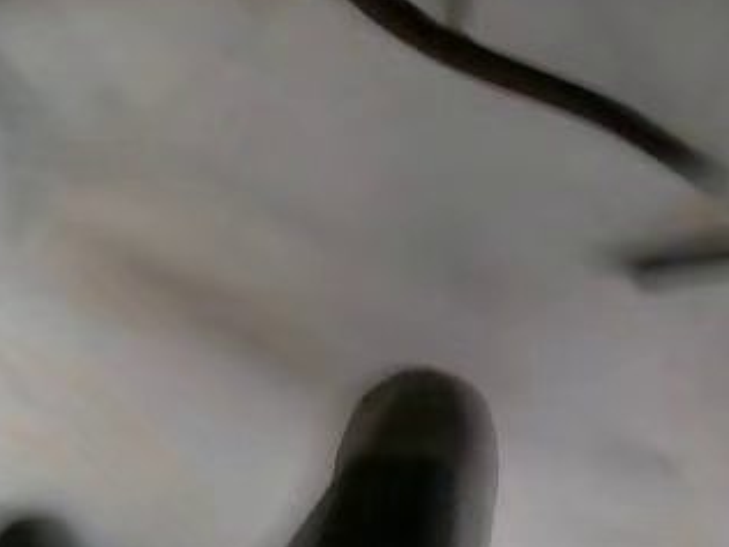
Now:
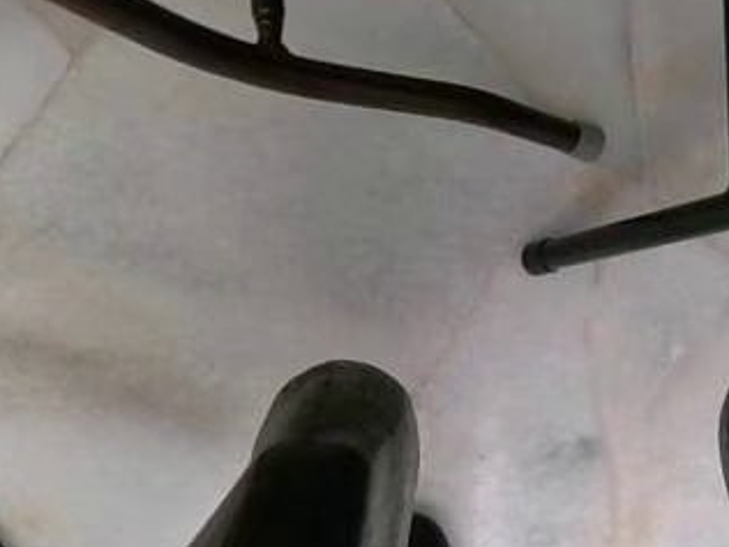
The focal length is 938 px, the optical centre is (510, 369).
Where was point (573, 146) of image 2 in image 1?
[698, 177]
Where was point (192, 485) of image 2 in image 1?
[283, 428]
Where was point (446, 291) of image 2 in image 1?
[554, 290]
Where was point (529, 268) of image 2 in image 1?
[636, 283]
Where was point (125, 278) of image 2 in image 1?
[261, 225]
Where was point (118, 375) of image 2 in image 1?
[236, 312]
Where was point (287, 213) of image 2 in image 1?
[420, 192]
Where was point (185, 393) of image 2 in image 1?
[294, 340]
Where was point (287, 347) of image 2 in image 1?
[397, 315]
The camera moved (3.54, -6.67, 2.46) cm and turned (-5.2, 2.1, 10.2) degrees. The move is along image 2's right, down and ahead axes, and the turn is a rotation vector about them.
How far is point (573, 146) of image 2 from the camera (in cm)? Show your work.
In image 1: (698, 177)
Lens distortion: small
Corrected for the turn = (698, 177) rotated by (5.2, -2.1, -10.2) degrees = (622, 60)
Shift in y = 60 - 146 = -86 px
Pixels from centre = 60 - 369 = -309 px
Depth = (focal length * move down - pixels from centre * move ahead) / shift = (938 * (-6.67) - (-309) * 2.46) / (-86) = (-6256.46 - (-760.14)) / (-86) = -5496.32 / (-86) = 63.9 cm
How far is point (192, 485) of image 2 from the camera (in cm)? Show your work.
In image 1: (283, 428)
Lens distortion: small
Corrected for the turn = (283, 428) rotated by (5.2, -2.1, -10.2) degrees = (254, 386)
Shift in y = 386 - 485 = -99 px
Pixels from centre = 386 - 369 = 17 px
Depth = (focal length * move down - pixels from centre * move ahead) / shift = (938 * (-6.67) - 17 * 2.46) / (-99) = (-6256.46 - 41.82) / (-99) = -6298.28 / (-99) = 63.6 cm
